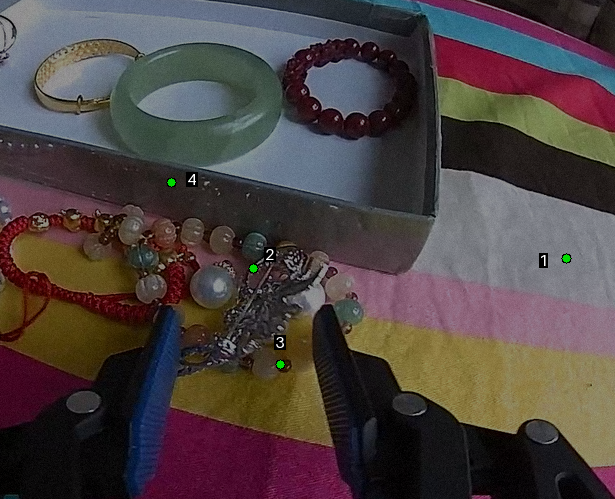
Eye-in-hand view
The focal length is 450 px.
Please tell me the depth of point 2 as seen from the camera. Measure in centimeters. Approximately 14.0 centimetres.
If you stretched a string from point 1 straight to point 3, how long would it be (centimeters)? About 13.5 centimetres.
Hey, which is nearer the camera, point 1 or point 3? Point 3 is closer.
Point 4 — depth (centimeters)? Estimated at 14.1 centimetres.
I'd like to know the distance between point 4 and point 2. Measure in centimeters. Somewhere around 3.9 centimetres.
